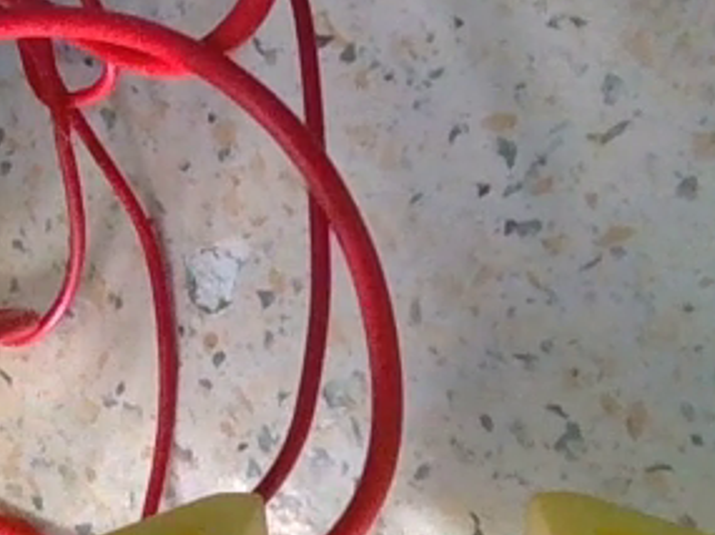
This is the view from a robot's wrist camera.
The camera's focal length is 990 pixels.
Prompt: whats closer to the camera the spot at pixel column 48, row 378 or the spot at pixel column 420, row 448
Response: Looks like the spot at pixel column 420, row 448.

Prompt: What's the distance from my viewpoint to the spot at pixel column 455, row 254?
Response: About 10.8 cm from the camera.

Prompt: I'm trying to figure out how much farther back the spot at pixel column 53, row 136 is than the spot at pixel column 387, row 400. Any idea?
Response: Estimated 3.5 cm.

